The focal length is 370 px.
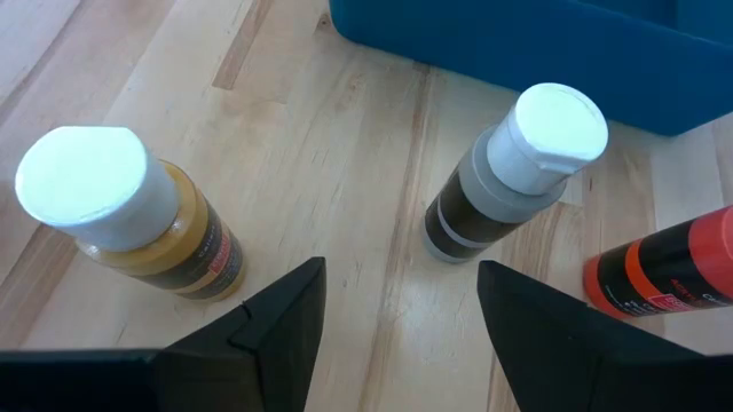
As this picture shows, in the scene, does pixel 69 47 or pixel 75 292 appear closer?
pixel 75 292

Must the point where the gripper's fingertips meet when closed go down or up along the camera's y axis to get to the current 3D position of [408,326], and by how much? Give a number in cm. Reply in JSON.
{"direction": "down", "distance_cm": 3.6}

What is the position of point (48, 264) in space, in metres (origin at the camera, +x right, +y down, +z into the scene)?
(-0.146, 0.025, 0.167)

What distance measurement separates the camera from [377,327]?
0.565 feet

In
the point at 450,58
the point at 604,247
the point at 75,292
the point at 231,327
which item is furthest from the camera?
the point at 450,58

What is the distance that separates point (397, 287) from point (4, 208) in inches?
7.49

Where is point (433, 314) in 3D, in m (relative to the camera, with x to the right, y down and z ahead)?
(0.030, 0.050, 0.177)

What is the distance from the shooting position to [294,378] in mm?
78

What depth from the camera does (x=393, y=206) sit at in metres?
0.195

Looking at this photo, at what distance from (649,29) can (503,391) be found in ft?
0.587

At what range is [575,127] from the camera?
9.9 centimetres

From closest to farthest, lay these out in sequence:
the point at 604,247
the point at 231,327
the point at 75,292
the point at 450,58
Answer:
the point at 231,327
the point at 75,292
the point at 604,247
the point at 450,58

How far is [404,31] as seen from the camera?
0.210 meters

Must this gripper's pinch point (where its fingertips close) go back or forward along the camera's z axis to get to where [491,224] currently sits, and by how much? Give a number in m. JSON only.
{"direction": "forward", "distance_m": 0.023}

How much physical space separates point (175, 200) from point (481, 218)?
3.85 inches

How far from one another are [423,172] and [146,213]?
0.471 ft

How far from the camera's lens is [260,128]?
0.667 ft

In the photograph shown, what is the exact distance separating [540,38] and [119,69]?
0.754ft

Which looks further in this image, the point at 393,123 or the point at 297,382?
the point at 393,123

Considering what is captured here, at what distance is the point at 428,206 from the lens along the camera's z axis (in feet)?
0.645

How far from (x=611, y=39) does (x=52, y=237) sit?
0.282 m

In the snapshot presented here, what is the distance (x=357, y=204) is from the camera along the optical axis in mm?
193

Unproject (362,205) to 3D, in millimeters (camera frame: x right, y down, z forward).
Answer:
(-4, -2, 194)

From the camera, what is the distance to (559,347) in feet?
0.225

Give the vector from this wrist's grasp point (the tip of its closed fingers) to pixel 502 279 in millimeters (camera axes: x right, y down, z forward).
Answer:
(22, -2, -18)

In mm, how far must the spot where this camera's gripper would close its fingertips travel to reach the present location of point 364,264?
74

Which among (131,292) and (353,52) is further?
(353,52)
